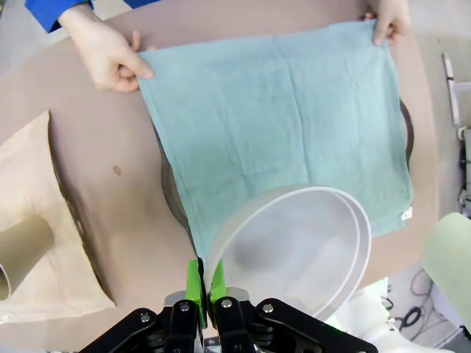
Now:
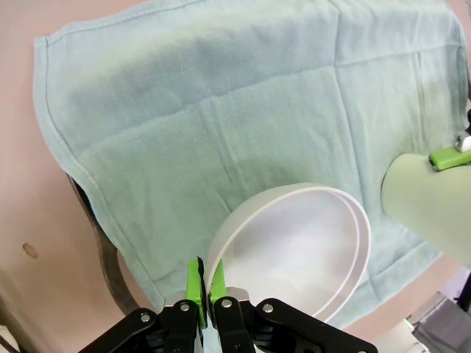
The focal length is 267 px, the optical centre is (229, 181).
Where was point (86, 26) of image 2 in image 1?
[166, 63]
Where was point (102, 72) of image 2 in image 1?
[175, 86]
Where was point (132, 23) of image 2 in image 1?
[188, 65]
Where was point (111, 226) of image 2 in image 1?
[169, 154]
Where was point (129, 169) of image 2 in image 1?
[181, 130]
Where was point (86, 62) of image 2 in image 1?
[167, 81]
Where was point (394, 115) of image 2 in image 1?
[327, 116]
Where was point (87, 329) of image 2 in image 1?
[136, 227]
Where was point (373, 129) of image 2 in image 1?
[311, 123]
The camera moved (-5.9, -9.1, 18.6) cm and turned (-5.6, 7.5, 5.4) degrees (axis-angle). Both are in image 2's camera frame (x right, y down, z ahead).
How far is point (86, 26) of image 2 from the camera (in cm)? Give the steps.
In image 1: (166, 63)
Lens distortion: too large to triangulate
Depth ≈ 14.0 cm
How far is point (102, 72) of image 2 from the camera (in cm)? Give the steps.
In image 1: (175, 86)
Lens distortion: too large to triangulate
Depth ≈ 13.4 cm
